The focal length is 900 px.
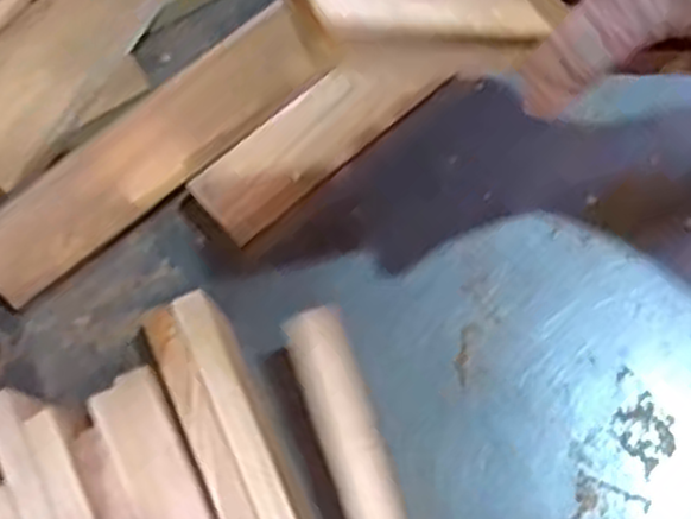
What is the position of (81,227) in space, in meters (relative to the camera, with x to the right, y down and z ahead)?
(-0.164, -0.018, 0.604)

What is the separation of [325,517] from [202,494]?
0.261ft

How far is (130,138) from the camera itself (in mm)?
600

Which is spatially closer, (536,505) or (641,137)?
(536,505)

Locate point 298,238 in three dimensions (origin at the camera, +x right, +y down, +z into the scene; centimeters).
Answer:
(-3.0, -1.3, 61.8)

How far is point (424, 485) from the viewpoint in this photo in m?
0.553

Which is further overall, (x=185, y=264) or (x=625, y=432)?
(x=185, y=264)

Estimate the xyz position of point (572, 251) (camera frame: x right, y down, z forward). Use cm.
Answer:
(15.1, -0.6, 58.8)

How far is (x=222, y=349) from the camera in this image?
53.9 centimetres

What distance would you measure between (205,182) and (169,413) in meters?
0.149

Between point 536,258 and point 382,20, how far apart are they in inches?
10.56

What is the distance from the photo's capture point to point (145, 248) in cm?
62.1

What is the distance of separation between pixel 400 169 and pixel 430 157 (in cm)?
2.2

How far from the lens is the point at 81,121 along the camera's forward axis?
0.644 m

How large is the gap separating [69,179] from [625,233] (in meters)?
0.354

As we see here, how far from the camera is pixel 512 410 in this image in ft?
1.830

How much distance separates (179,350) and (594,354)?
256 mm

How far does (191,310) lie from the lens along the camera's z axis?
0.547m

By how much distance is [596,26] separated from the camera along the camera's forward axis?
0.369m

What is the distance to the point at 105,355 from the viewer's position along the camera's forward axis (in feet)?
1.967

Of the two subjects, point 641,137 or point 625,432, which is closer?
point 625,432
